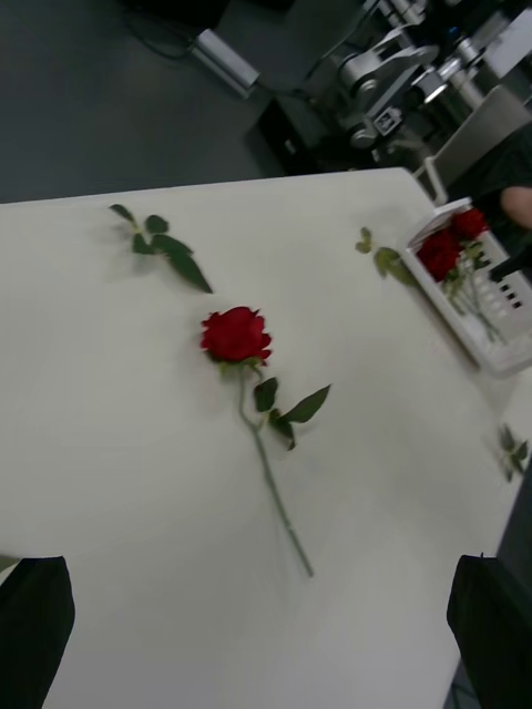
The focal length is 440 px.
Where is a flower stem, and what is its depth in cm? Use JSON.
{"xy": [268, 476], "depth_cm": 49.2}
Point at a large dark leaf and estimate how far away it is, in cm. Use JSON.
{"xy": [305, 410], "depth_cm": 51.1}
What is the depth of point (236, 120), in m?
2.318
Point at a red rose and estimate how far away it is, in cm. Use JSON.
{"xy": [243, 334], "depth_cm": 48.1}
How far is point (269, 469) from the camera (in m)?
0.497
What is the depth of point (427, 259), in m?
0.907
